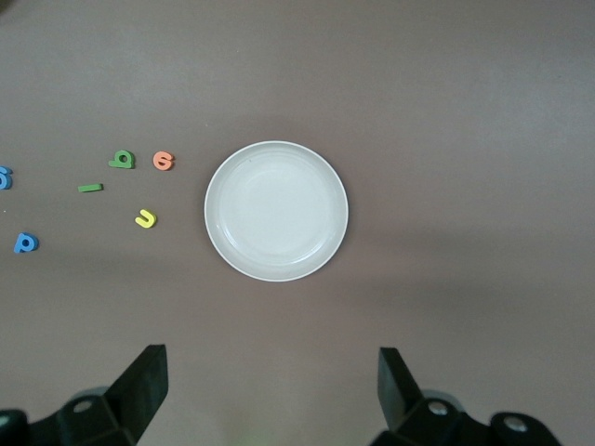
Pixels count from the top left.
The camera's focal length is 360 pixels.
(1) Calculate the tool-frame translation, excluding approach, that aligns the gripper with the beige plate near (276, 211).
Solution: 19 millimetres left, 37 millimetres up.
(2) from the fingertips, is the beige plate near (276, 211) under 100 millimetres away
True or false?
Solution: False.
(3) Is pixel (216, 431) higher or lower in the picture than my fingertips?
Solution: Lower.
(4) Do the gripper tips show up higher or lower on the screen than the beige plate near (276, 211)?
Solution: Lower.
